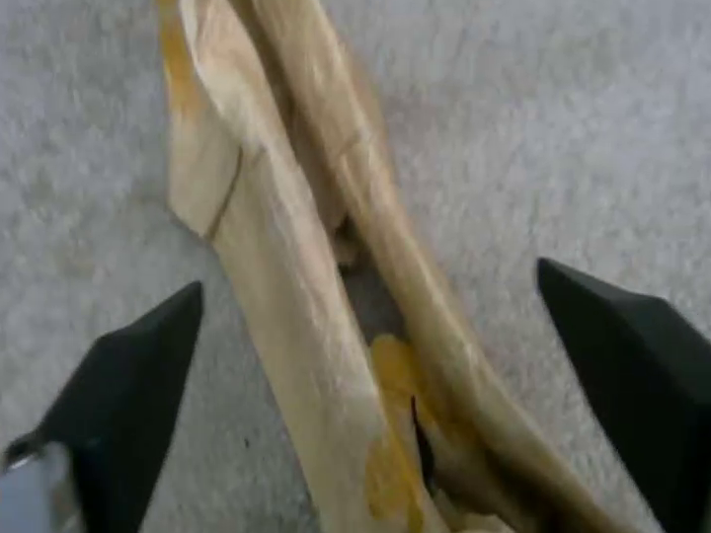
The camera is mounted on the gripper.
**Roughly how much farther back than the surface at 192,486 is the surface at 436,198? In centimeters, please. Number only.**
3.8

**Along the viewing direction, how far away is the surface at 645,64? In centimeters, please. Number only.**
21.0

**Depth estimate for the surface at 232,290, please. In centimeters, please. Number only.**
15.4

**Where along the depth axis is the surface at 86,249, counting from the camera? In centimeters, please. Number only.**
15.1

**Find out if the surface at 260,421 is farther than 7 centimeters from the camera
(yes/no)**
yes

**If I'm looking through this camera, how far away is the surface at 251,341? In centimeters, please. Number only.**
15.1

